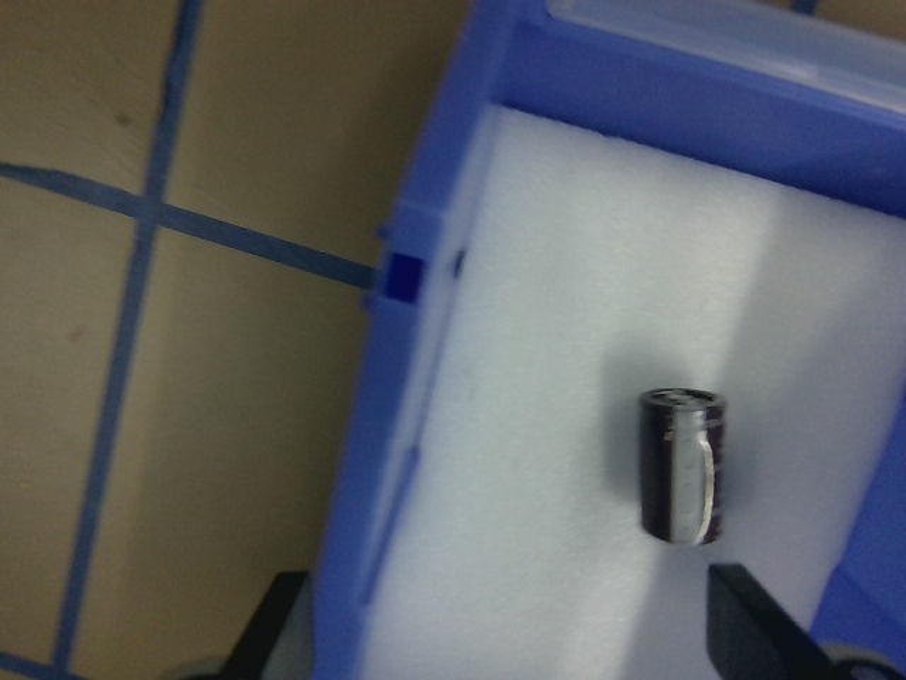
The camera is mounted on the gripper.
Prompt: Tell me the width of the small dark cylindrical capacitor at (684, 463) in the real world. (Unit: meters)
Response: 0.032m

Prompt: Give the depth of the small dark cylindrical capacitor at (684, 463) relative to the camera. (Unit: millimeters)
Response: 254mm

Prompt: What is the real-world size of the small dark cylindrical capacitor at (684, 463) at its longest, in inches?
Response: 2.5in

